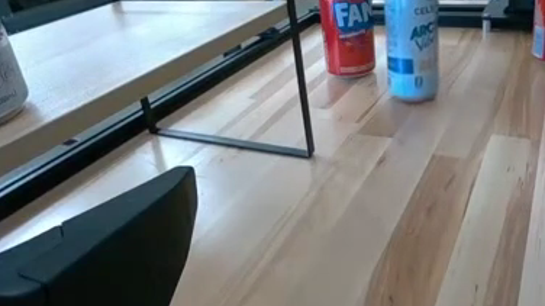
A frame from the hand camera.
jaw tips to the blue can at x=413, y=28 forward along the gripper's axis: 0.394 m
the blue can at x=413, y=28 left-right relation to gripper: right
